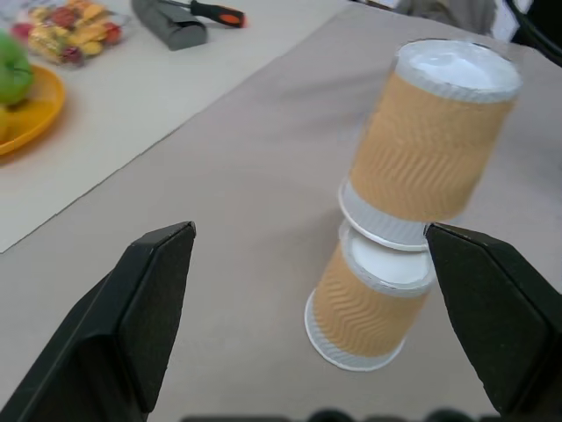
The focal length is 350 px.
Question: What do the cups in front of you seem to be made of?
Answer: Paper or cardboard.

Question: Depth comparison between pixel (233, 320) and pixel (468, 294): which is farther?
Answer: pixel (233, 320)

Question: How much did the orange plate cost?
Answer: I can't tell its price from a photo.

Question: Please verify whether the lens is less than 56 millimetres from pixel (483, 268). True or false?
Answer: false

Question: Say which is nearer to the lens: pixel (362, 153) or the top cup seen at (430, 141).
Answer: top cup seen at (430, 141)

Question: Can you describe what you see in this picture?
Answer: Two tan and white paper cups are stacked upside down on a grey surface in front of my black gripper fingers, with an orange plate holding green fruit, a bag of colorful items and a tool in the background.

